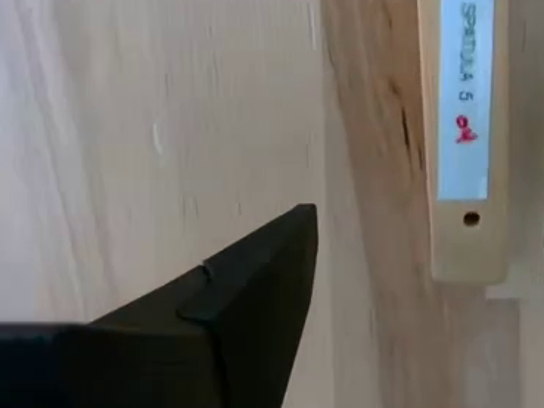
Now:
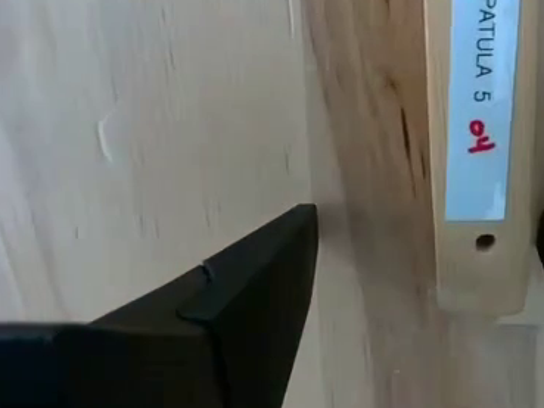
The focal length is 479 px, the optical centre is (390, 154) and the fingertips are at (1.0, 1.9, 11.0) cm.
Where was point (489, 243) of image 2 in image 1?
[474, 219]
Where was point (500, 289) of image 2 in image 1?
[484, 261]
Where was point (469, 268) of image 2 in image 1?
[458, 242]
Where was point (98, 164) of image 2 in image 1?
[150, 157]
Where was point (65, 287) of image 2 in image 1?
[117, 264]
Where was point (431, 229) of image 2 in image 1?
[426, 209]
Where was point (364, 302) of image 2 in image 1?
[370, 277]
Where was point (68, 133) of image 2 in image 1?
[128, 131]
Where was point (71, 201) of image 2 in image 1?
[126, 188]
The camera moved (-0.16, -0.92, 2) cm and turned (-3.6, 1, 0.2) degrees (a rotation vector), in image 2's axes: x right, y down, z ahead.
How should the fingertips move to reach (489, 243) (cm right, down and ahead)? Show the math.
Same point in image 1: (474, 219)
Lens distortion: small
Corrected for the turn = (474, 219) rotated by (3.6, -1, -0.2) degrees = (465, 188)
Disparity in y = 188 − 243 = -55 px
Pixels from centre = 188 − 154 = 34 px
Depth = (focal length × move down − pixels from centre × move ahead) ÷ disparity = (479 × (-0.92) − 34 × 2) ÷ (-55) = (-440.68 − 68) ÷ (-55) = -508.68 ÷ (-55) = 9.2 cm
Right of the camera = (x − centre x) × depth ÷ focal length = (489 − 390) × 9.2 ÷ 479 = 1.9 cm
Down from the camera = (y − centre y) × depth ÷ focal length = (243 − 154) × 9.2 ÷ 479 = 1.7 cm
From the fingertips = (right, down, depth) − fingertips = (1.9, 1.7, 9.2) − (1.0, 1.9, 11.0) = (0.9, -0.2, -1.8) cm
Between the fingers? yes
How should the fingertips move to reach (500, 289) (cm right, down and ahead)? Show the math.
Same point in image 1: (484, 261)
Lens distortion: small
Corrected for the turn = (484, 261) rotated by (3.6, -1, -0.2) degrees = (475, 229)
Disparity in y = 229 − 289 = -60 px
Pixels from centre = 229 − 154 = 75 px
Depth = (focal length × move down − pixels from centre × move ahead) ÷ disparity = (479 × (-0.92) − 75 × 2) ÷ (-60) = (-440.68 − 150) ÷ (-60) = -590.68 ÷ (-60) = 9.8 cm
Right of the camera = (x − centre x) × depth ÷ focal length = (500 − 390) × 9.8 ÷ 479 = 2.3 cm
Down from the camera = (y − centre y) × depth ÷ focal length = (289 − 154) × 9.8 ÷ 479 = 2.8 cm
From the fingertips = (right, down, depth) − fingertips = (2.3, 2.8, 9.8) − (1.0, 1.9, 11.0) = (1.3, 0.9, -1.2) cm
Between the fingers? yes
